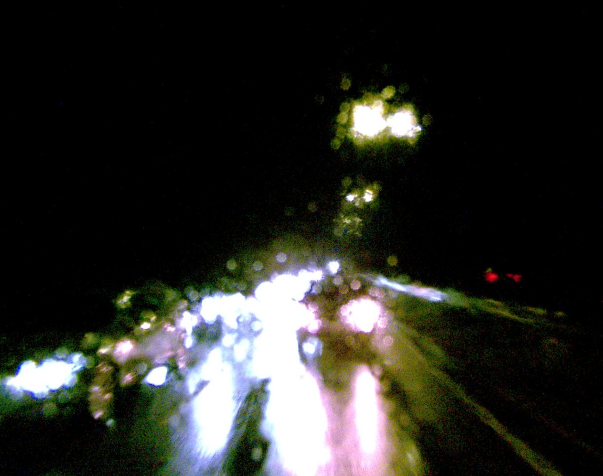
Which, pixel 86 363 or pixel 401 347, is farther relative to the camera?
pixel 401 347

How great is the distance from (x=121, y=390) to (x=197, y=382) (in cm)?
192

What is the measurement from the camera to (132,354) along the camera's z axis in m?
5.91

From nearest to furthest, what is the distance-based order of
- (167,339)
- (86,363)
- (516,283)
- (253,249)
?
(86,363)
(167,339)
(516,283)
(253,249)

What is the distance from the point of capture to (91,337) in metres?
5.12

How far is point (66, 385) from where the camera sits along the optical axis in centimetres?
456

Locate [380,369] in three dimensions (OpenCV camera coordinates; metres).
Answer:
(1.33, 2.19, 7.77)

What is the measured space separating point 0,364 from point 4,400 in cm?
61

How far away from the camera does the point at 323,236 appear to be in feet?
29.2

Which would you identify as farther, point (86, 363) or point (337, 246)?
point (337, 246)

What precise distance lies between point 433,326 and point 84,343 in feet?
30.4

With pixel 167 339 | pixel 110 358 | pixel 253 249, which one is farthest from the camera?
pixel 253 249

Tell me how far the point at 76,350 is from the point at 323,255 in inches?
188

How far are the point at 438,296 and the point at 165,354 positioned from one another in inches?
374

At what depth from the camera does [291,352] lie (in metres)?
8.90

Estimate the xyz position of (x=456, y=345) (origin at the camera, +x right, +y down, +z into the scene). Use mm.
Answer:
(3162, 2165, 9500)

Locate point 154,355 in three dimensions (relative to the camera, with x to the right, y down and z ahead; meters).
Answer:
(-2.03, 1.62, 6.53)

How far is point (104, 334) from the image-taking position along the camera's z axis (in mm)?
5870

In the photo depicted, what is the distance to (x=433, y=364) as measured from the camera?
25.7 feet

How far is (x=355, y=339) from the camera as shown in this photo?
29.6ft

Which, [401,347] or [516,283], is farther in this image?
[516,283]

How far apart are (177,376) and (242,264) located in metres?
60.0

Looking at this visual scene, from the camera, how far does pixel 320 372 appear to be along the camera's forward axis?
8265 mm
